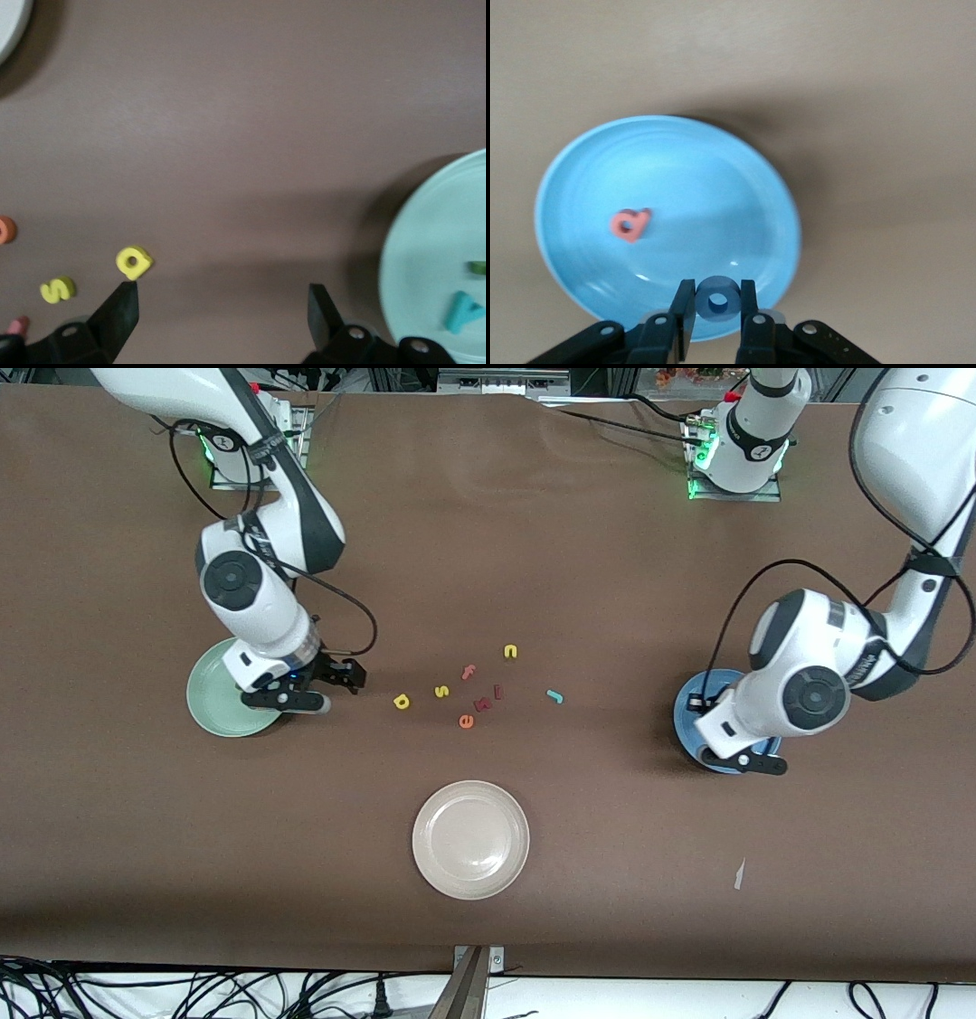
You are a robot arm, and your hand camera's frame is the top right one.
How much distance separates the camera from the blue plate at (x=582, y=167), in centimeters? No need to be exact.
21cm.

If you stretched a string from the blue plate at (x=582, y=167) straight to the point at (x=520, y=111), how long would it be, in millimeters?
61mm.

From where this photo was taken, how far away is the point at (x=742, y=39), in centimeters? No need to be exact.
20cm.

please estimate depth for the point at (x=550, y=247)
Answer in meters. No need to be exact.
0.23m.

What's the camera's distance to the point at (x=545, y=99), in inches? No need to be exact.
8in.

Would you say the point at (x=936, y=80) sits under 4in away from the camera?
No.

